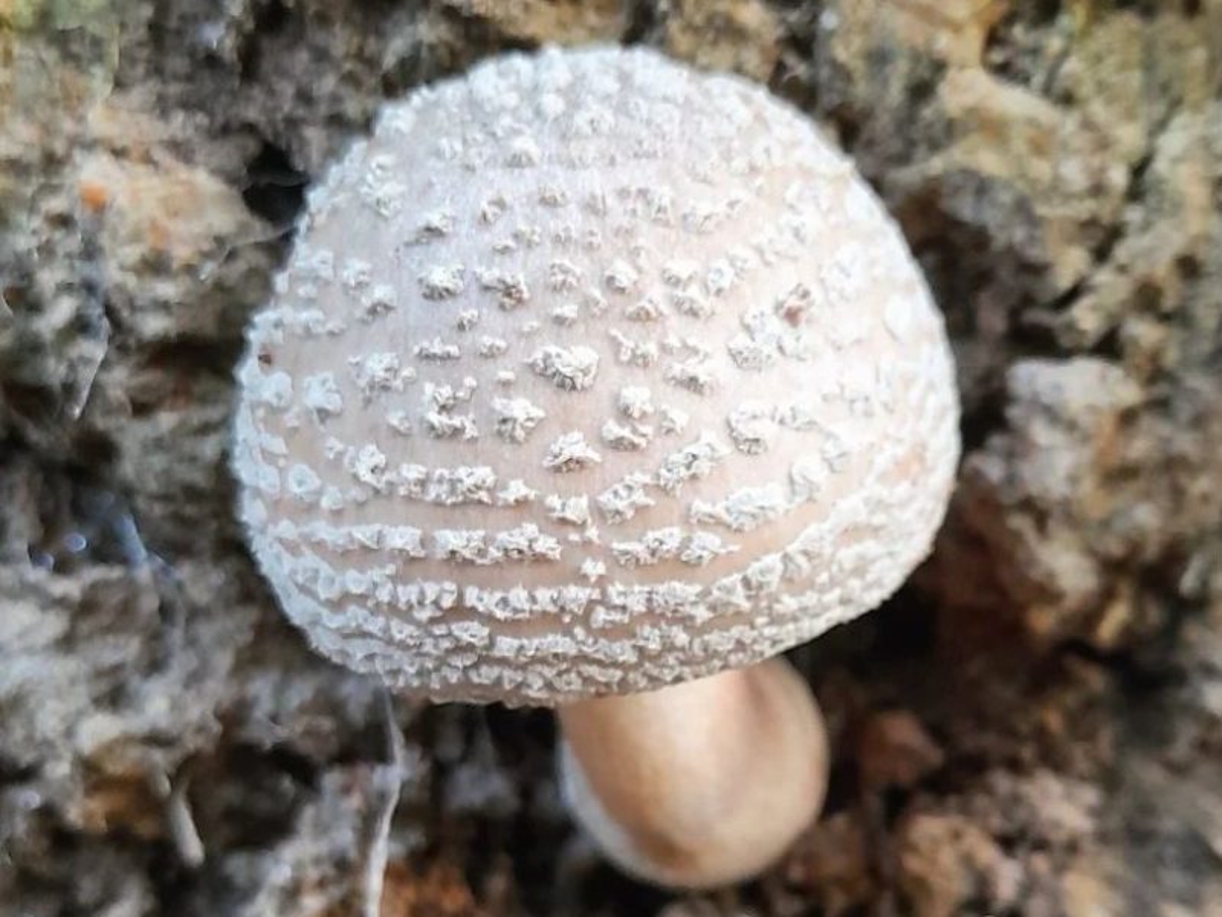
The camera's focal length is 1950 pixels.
depth reading for the mushroom near (601, 433) = 14 cm
the mushroom near (601, 433) grasp width = 6 cm
the mushroom near (601, 433) to the mushroom stem near (698, 772) straight line = 5 cm
